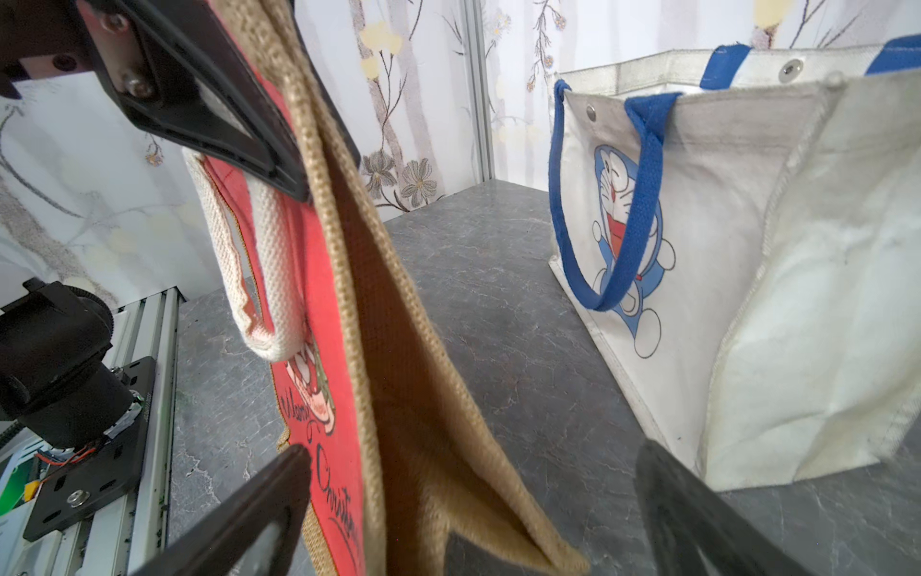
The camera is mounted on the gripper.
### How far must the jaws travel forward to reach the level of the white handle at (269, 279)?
53 millimetres

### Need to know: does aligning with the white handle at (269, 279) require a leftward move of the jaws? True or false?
True

